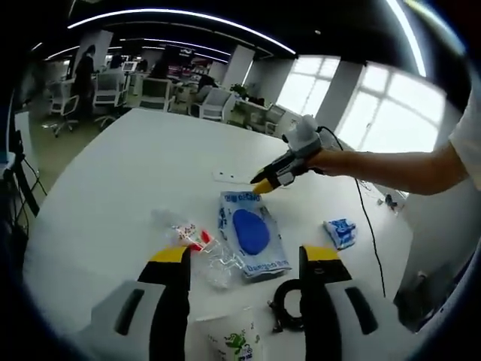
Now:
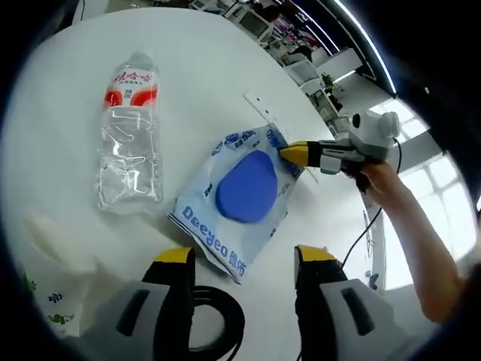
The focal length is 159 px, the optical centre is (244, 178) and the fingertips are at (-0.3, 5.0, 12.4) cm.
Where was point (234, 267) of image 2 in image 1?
[282, 265]
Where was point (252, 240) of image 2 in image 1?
[276, 248]
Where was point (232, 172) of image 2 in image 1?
[238, 231]
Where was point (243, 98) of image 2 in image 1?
[215, 181]
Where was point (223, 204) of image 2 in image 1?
[250, 250]
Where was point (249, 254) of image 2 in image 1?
[281, 254]
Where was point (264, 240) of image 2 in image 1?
[279, 242]
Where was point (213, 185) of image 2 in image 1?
[239, 246]
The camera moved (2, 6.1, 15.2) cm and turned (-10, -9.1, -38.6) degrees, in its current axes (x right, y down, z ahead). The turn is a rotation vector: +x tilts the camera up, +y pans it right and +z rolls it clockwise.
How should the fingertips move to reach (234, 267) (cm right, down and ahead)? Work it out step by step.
In image 1: (282, 265)
Lens distortion: too large to triangulate
Depth: about 13.6 cm
Right of the camera: about -1.0 cm
Down from the camera: about 8.6 cm
Offset = (right, down, depth) - fingertips = (-1.0, 8.6, 13.6) - (-0.3, 5.0, 12.4) = (-0.7, 3.6, 1.2) cm
Between the fingers? no
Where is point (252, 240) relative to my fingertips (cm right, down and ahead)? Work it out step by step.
In image 1: (276, 248)
Lens distortion: small
With the camera's turn undone = (276, 248) rotated by (10, 9.1, 38.6) degrees = (258, 232)
Disparity in y = 232 - 240 = -8 px, too small to triangulate
Depth: about 17.1 cm
Right of the camera: about 0.8 cm
Down from the camera: about 7.0 cm
Offset = (right, down, depth) - fingertips = (0.8, 7.0, 17.1) - (-0.3, 5.0, 12.4) = (1.1, 2.0, 4.7) cm
Between the fingers? no
